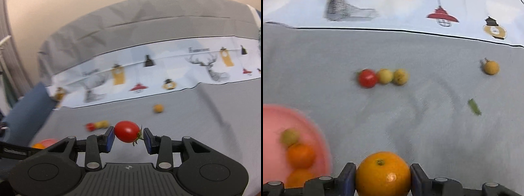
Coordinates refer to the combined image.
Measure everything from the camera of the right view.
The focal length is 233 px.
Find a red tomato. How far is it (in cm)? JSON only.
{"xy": [367, 77], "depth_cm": 37.4}
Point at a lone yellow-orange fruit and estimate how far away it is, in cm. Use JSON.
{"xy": [490, 67], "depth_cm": 41.9}
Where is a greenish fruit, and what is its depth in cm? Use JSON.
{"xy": [290, 137], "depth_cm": 29.4}
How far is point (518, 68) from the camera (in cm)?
44.5
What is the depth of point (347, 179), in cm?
11.3
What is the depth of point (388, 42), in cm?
44.7
